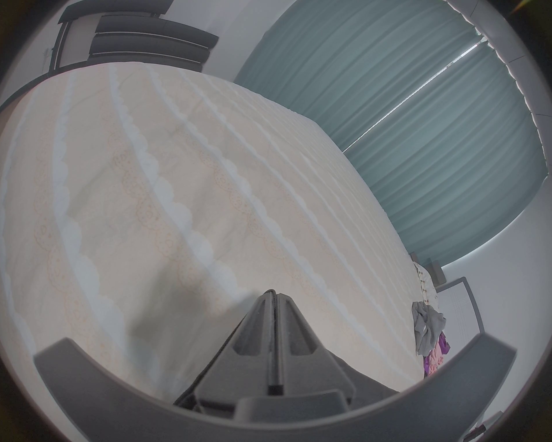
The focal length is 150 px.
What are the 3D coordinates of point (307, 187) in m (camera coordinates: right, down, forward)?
(0.058, -0.062, 0.268)

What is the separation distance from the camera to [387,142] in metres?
1.039

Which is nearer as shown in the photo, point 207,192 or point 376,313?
point 207,192

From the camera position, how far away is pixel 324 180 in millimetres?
353

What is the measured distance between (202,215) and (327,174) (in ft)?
1.215

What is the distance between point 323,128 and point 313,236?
1.465 m

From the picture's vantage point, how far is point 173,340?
2.53 inches

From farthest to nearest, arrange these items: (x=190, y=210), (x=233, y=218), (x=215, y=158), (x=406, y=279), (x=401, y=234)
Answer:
(x=401, y=234) > (x=406, y=279) > (x=215, y=158) > (x=233, y=218) > (x=190, y=210)

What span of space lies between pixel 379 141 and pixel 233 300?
1.559 meters

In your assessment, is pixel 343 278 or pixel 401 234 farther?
pixel 401 234

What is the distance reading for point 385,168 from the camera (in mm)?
1140

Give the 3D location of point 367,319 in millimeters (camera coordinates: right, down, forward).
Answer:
(149, 160, 192)

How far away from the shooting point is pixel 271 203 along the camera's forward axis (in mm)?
181

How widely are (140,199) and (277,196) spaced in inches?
5.84

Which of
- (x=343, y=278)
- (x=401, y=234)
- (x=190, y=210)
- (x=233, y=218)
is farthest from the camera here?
(x=401, y=234)

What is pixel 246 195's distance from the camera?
0.160 m

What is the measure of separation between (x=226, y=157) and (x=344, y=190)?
14.99 inches

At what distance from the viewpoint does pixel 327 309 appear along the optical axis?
0.155 meters

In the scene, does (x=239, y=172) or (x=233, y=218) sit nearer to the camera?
(x=233, y=218)

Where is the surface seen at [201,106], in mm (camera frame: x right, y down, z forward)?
(-122, -188, 193)

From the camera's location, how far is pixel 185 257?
95 millimetres

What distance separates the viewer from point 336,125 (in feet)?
3.947

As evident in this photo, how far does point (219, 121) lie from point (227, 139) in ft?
0.167
